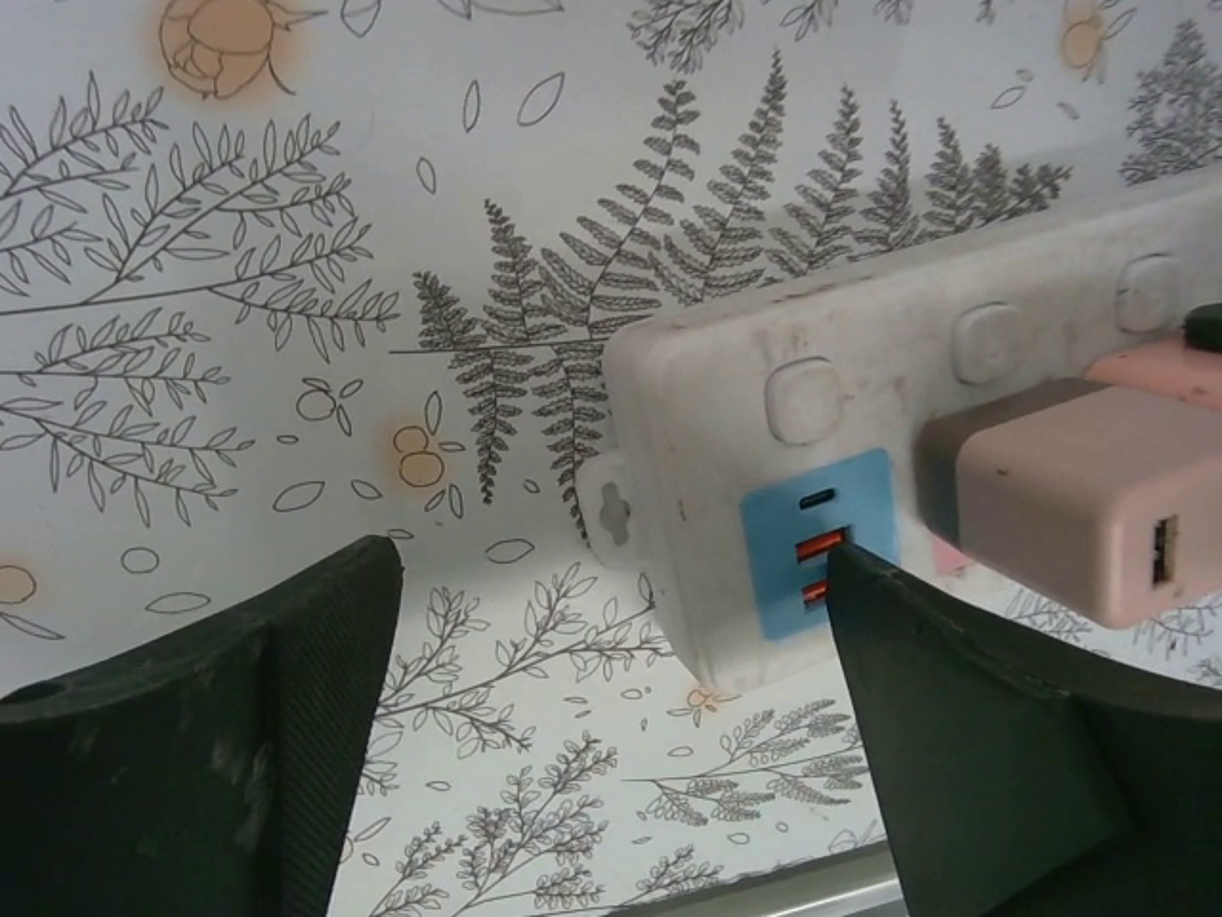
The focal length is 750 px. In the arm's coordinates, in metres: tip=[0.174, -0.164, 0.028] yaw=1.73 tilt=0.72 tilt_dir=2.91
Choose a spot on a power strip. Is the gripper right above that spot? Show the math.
Power strip: pixel (749, 392)
Going straight down, the gripper lands at: (581, 525)
Gap right in the image ≈ 0.023 m
Gap up in the image ≈ 0.033 m
Image right, in the arm's axes = (cos(yaw), sin(yaw)) = (cos(1.73), sin(1.73)) = (-0.159, 0.987)
Image up, in the arm's axes = (-sin(yaw), cos(yaw)) = (-0.987, -0.159)
Move = gap right × image right + gap up × image up = 0.023 × (-0.159, 0.987) + 0.033 × (-0.987, -0.159) = (-0.036, 0.017) m
Target = tip + move = (0.174, -0.164) + (-0.036, 0.017) = (0.138, -0.147) m
Length of the move = √((-0.036)² + 0.017²) = 0.040 m
Lined up (within 0.02 m)? 0.040 ≥ 0.02, so no
